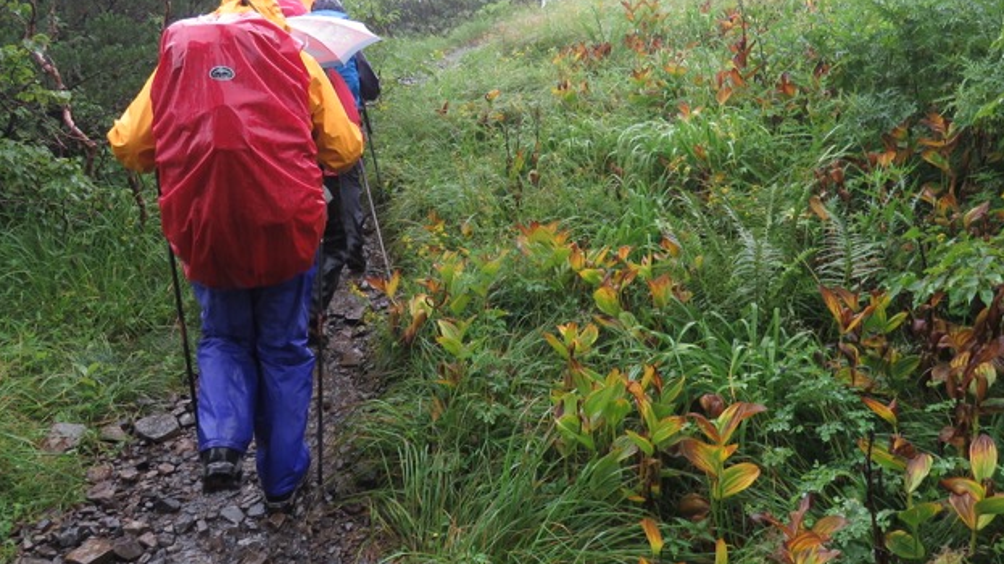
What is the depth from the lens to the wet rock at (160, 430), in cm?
367.4
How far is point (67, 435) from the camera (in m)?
3.488
